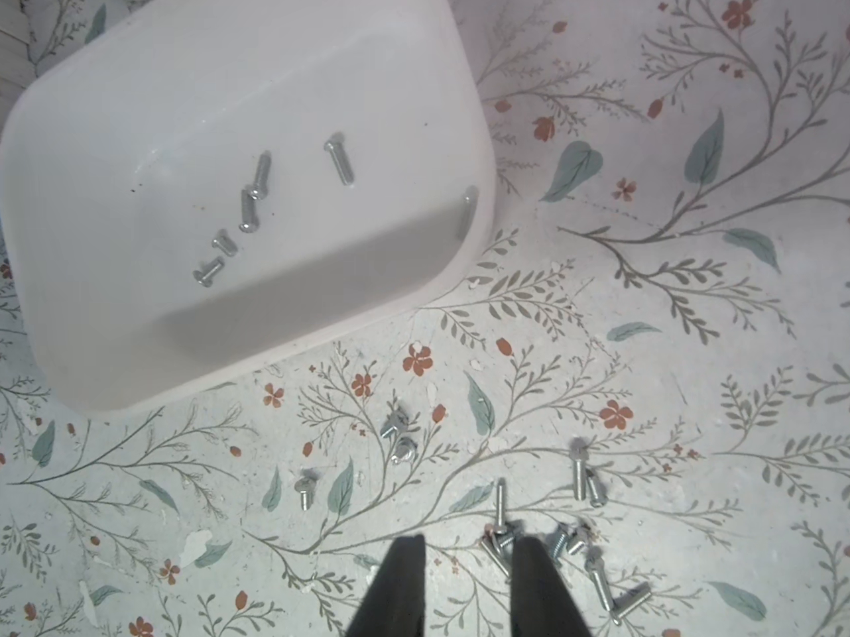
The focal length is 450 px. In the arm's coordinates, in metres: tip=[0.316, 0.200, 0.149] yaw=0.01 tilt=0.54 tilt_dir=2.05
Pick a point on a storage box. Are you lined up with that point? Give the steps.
Storage box: pixel (247, 57)
Spot straight below the gripper: (538, 419)
Offset right in the picture ≈ -0.153 m
Offset up in the picture ≈ 0.179 m
Picture right, in the arm's axes = (cos(yaw), sin(yaw)) = (cos(0.01), sin(0.01)) = (1.000, 0.010)
Picture up, in the arm's axes = (-sin(yaw), cos(yaw)) = (-0.010, 1.000)
Move = offset right × picture right + offset up × picture up = -0.153 × (1.000, 0.010) + 0.179 × (-0.010, 1.000) = (-0.155, 0.177) m
Target = tip + move = (0.316, 0.200) + (-0.155, 0.177) = (0.161, 0.377) m
Length of the move = √((-0.155)² + 0.177²) = 0.235 m
Lined up (within 0.02 m)? 0.235 ≥ 0.02, so no
